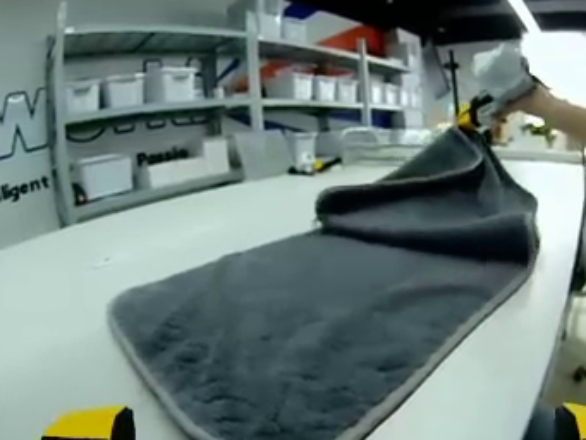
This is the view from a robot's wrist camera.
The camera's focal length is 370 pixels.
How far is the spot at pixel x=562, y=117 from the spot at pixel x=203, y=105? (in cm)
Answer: 242.5cm
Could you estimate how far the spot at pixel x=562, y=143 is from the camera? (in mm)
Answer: 2988mm
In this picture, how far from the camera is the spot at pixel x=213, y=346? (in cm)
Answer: 25.1cm
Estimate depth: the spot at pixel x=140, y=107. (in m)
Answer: 2.167m
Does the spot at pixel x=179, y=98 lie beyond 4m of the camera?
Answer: no
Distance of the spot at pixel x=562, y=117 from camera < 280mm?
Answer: no
